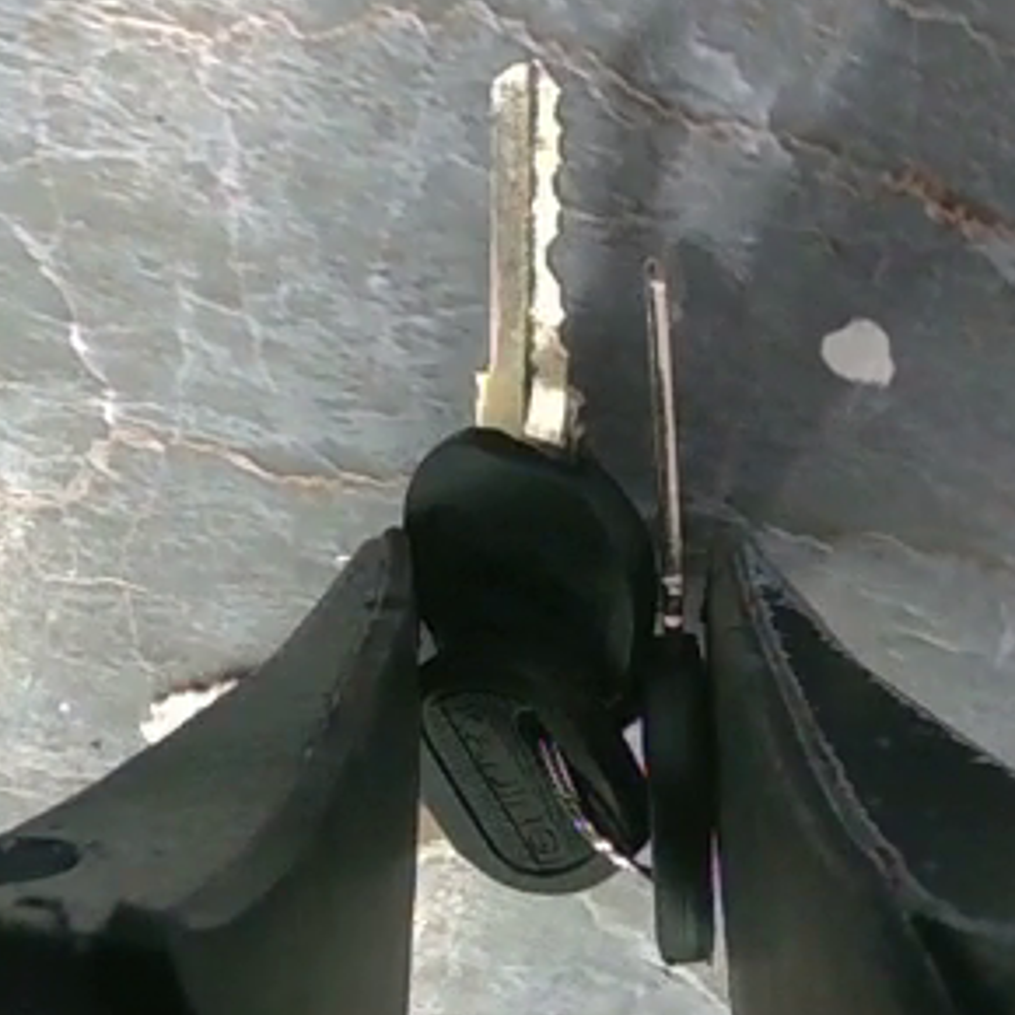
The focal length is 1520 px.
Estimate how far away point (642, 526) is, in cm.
14.3
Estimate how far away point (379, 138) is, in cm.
14.3
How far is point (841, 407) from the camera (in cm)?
14.7
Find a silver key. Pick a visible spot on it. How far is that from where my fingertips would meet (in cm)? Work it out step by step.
Where the fingertips would meet: at (576, 571), depth ≈ 14.9 cm
Silver key: at (526, 383), depth ≈ 14.2 cm
Forward = object depth − fingertip depth = 14.2 − 14.9 = -0.7 cm
Right of the fingertips ≈ -0.5 cm
Down from the fingertips ≈ -1.8 cm
Total distance = √(forward² + right² + down²) = √((-0.7)² + (-0.5)² + (-1.8)²) = 2.0 cm
